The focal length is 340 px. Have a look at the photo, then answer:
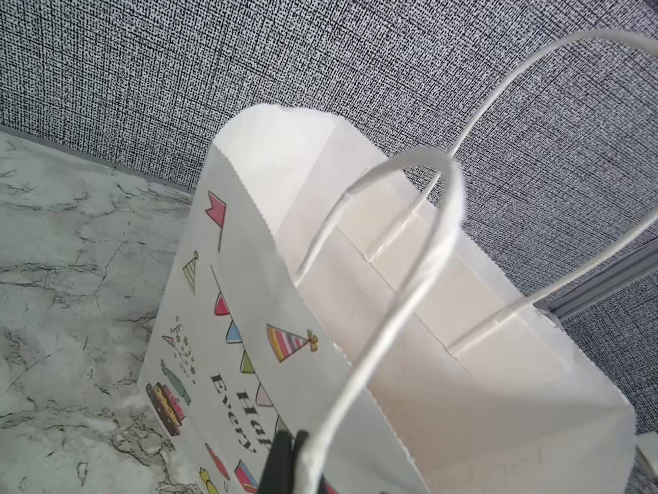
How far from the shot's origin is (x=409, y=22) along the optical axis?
409mm

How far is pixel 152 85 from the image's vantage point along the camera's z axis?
1.304ft

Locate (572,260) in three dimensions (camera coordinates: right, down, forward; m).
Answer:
(0.489, 0.025, 0.778)

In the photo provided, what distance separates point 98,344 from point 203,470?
0.489 ft

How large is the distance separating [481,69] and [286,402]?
473mm

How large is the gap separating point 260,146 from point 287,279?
8.2cm

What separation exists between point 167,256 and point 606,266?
0.871 m

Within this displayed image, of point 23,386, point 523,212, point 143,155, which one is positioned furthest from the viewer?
point 523,212

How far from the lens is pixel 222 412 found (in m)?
0.178

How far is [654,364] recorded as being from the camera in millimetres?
745

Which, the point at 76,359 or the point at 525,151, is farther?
the point at 525,151

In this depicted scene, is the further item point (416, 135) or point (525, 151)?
point (525, 151)

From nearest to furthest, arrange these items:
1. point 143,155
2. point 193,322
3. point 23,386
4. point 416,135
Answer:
point 193,322 → point 23,386 → point 143,155 → point 416,135

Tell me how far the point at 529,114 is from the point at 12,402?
658 mm

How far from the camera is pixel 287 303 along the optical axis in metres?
0.114

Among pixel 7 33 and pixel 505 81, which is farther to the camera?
pixel 505 81

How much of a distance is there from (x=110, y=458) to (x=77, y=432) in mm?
33

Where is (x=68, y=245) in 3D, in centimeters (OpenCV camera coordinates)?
(-27.7, -0.2, 33.0)

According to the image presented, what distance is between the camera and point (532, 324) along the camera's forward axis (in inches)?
7.94

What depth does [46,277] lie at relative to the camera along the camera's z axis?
0.987ft

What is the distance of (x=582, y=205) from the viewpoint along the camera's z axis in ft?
2.184

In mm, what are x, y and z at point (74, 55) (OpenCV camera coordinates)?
(-295, -206, 360)

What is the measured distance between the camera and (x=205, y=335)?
6.52 inches
